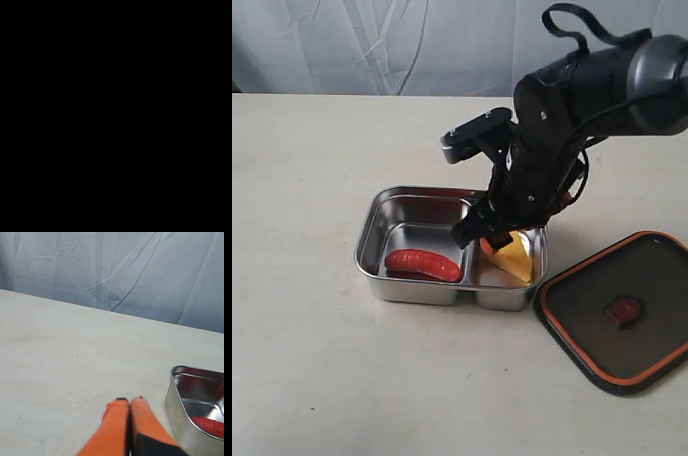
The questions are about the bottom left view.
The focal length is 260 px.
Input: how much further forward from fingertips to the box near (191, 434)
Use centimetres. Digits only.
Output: 17.1
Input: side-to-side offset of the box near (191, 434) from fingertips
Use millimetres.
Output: right by 80
